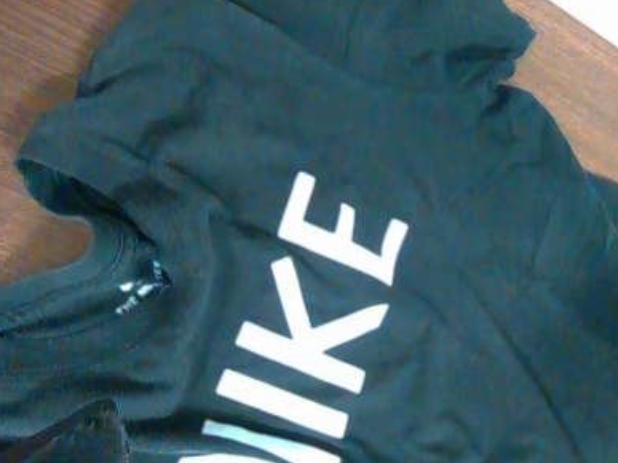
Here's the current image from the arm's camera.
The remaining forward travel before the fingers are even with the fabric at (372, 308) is 22.1 cm.
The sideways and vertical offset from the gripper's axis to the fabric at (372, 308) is 0.5 cm left and 11.9 cm down.
